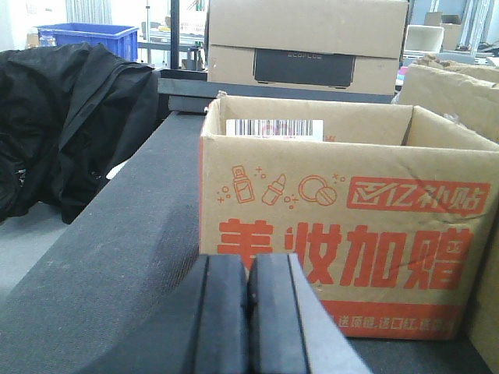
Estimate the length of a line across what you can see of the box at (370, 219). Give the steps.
Real size ≈ 20.3 cm
Endpoints: (200, 211), (489, 226)
Size in pixels = √((489 − 200)² + (226 − 211)²) = 289 px
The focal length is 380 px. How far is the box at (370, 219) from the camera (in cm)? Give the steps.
Depth = focal length × real size ÷ size in pixels = 380 × 20.3 ÷ 289 = 26.7 cm
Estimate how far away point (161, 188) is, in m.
0.546
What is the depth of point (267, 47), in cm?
89.9
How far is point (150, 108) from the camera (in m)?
1.075
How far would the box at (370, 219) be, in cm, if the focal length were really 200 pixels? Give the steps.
Depth = focal length × real size ÷ size in pixels = 200 × 20.3 ÷ 289 = 14.0 cm
